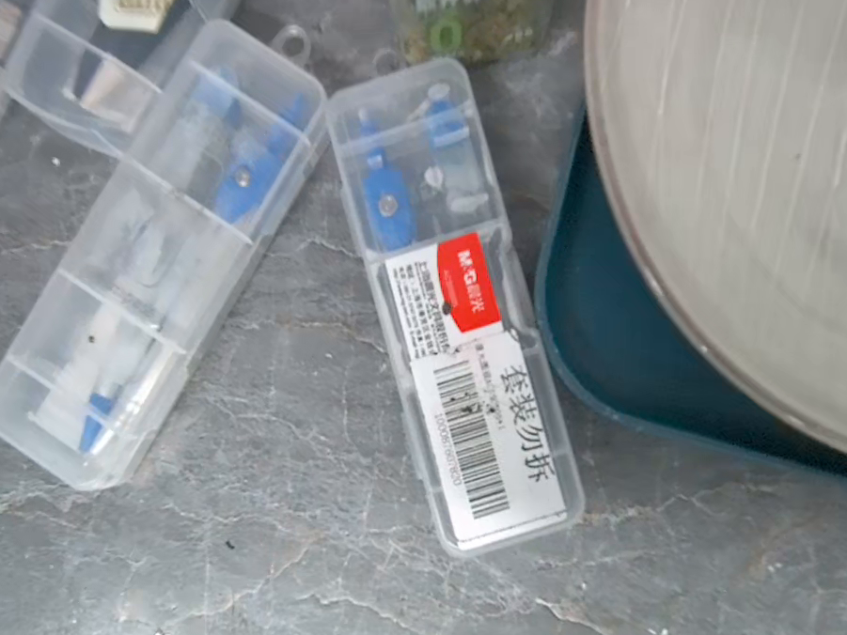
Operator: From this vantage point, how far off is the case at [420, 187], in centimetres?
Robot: Approx. 17.5cm.
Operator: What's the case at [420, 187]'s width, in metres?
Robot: Approx. 0.040m.
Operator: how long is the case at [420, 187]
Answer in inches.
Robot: Approx. 4.9in.
